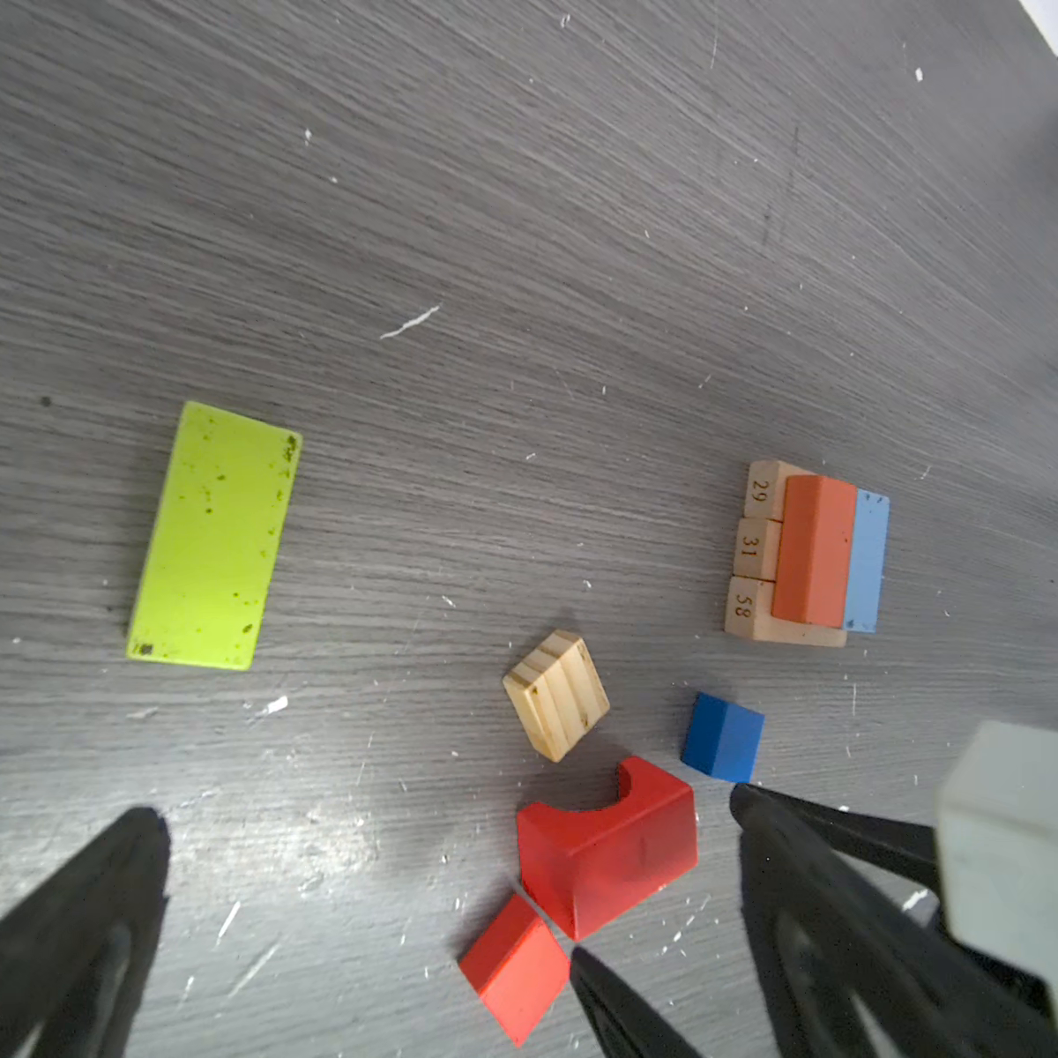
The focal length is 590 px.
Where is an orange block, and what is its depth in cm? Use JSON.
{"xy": [815, 545], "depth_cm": 24.9}
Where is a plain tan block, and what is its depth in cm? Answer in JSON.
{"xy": [551, 685], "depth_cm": 20.4}
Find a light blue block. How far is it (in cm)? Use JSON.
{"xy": [875, 504], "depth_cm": 27.2}
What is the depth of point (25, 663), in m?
0.143
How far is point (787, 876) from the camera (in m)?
0.082
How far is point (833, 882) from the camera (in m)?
0.075
